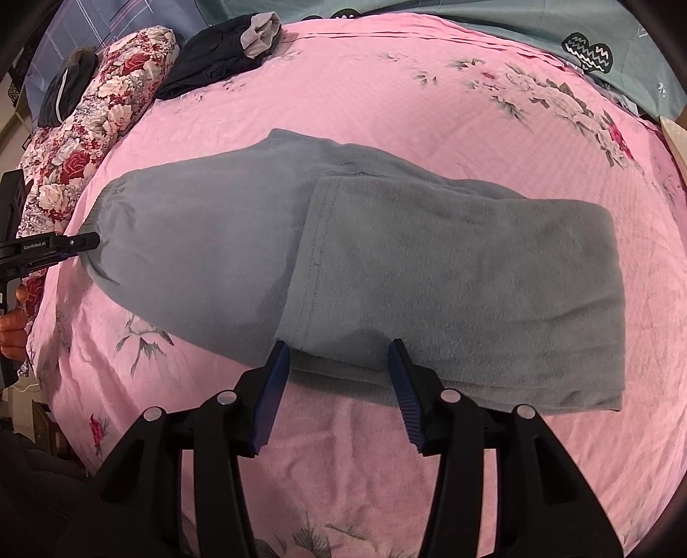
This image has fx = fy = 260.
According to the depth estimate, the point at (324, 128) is 0.220 meters from the camera.
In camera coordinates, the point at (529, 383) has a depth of 0.110 meters.
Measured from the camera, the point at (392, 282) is 0.139 meters away.
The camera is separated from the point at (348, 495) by 0.102 meters.
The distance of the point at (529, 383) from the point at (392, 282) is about 0.099 meters.
